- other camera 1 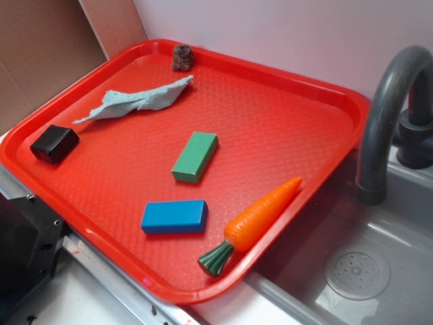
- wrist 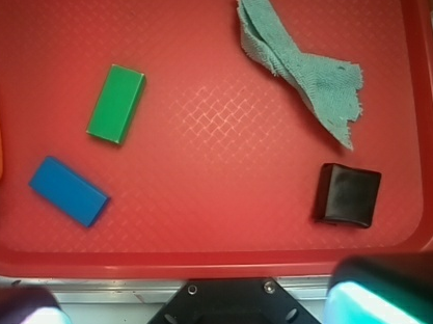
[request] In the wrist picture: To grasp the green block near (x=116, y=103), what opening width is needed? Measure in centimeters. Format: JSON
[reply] {"answer_cm": 3.0}
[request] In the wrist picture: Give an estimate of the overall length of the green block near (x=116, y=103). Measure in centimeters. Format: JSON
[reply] {"answer_cm": 6.1}
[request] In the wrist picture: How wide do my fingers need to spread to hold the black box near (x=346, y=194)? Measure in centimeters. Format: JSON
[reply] {"answer_cm": 4.7}
